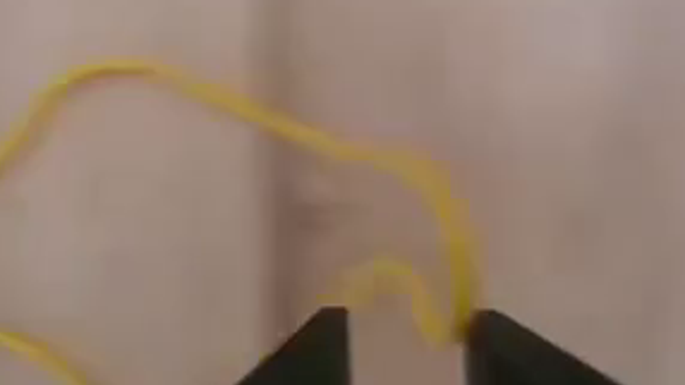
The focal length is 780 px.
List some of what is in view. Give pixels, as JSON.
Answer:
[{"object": "yellow rubber band", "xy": [144, 233]}]

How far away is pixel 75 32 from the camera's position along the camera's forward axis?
0.154 m

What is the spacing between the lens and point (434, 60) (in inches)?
5.55

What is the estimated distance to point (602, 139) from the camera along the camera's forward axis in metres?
0.136

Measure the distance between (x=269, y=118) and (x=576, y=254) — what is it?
0.201ft

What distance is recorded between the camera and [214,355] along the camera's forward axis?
0.494ft

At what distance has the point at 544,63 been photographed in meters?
0.137

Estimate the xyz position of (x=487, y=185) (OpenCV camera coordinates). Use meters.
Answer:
(0.026, -0.001, 0.140)

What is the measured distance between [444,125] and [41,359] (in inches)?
3.70

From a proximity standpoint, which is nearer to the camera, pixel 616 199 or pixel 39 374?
pixel 616 199

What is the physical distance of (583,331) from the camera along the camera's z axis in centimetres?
13.7

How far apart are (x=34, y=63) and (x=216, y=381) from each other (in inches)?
2.89

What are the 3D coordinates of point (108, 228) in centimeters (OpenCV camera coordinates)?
(-4.6, 0.7, 15.4)

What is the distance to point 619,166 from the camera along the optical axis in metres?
0.135

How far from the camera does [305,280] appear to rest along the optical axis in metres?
0.147

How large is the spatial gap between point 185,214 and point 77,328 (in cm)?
3.3
